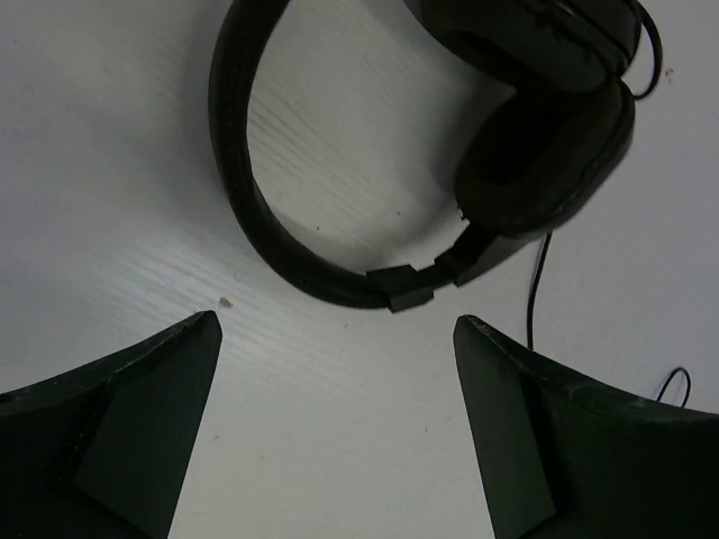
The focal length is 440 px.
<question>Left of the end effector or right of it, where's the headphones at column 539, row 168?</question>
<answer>Right.</answer>
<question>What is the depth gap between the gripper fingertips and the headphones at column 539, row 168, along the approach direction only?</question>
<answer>~0.077 meters.</answer>
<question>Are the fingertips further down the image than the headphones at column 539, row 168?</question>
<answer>Yes.</answer>
